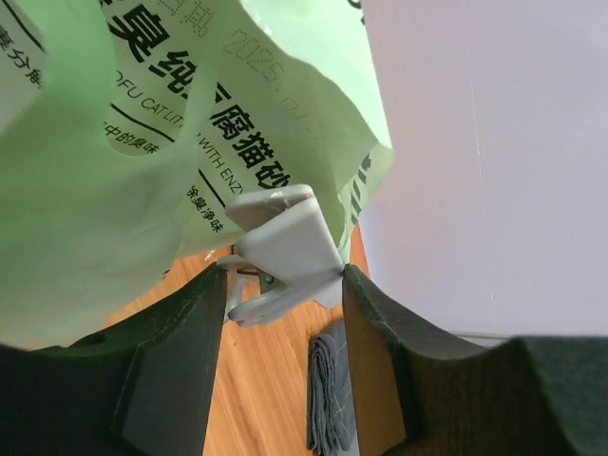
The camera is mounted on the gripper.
> what is distance of pixel 562,84 to the camera
A rough figure will do.
The distance between the lens and pixel 562,84 is 55 cm.
> How far back from pixel 566,399 is pixel 547,123 along the optical axis? A rough figure will do.
From the camera, pixel 547,123 is more distant than pixel 566,399 by 54 cm.
> What depth does the camera see pixel 541,28 at? A rough figure will do.
Pixel 541,28 has a depth from the camera of 53 cm.
> I need to know: is pixel 281,192 nearer the camera than pixel 274,420 is?
Yes.
> From where this photo was taken, how far away is pixel 380,392? A rough figure will do.
In this image, the depth of pixel 380,392 is roughly 7 cm.
> I'm wondering how far pixel 562,84 is from pixel 547,123. A rough figure will do.
The segment joining pixel 547,123 and pixel 562,84 has a length of 6 cm.
